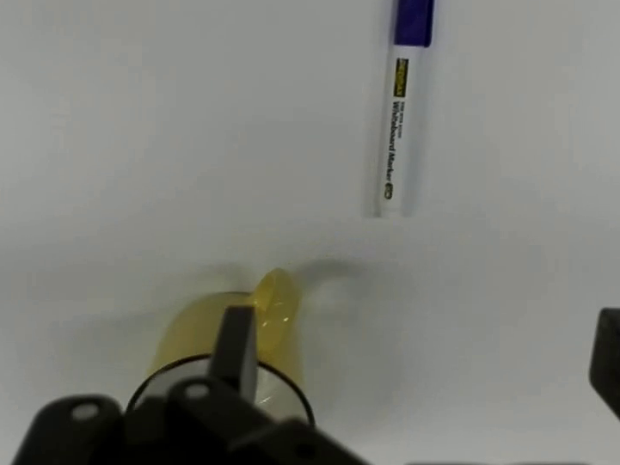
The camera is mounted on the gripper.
distance between the pen @ column 402, row 106 and the cup @ column 195, row 324: 0.162 m
depth at the pen @ column 402, row 106: 0.337 m
closer: the point at column 494, row 34 or the point at column 536, row 426: the point at column 494, row 34
the cup @ column 195, row 324 z distance from camera: 0.344 m
the point at column 163, row 258 camera depth: 0.372 m
the point at column 210, row 111 depth (from camera): 0.347 m
the point at column 536, row 426 to the point at column 210, row 111 straight line: 0.299 m
range to the point at column 360, row 177: 0.363 m
